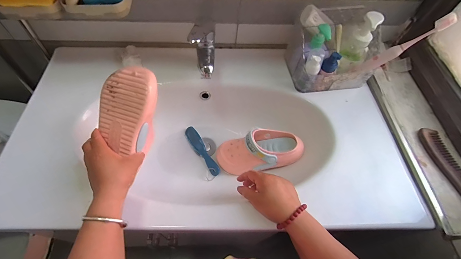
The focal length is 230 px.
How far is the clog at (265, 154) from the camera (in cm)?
57.7
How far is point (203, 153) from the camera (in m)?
0.626
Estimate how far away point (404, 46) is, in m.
0.486
